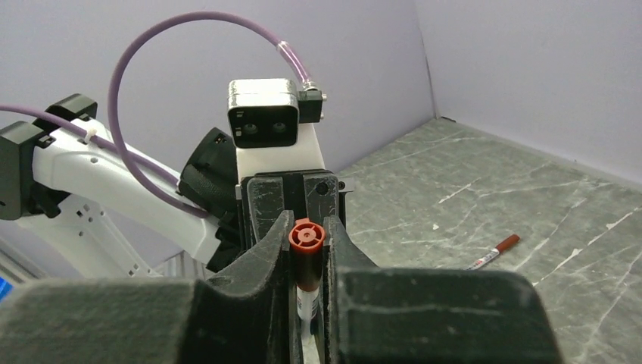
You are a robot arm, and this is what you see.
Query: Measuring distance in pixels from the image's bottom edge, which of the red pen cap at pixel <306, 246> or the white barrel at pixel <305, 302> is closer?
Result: the white barrel
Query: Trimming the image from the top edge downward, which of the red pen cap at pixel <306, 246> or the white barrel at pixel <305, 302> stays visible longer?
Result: the white barrel
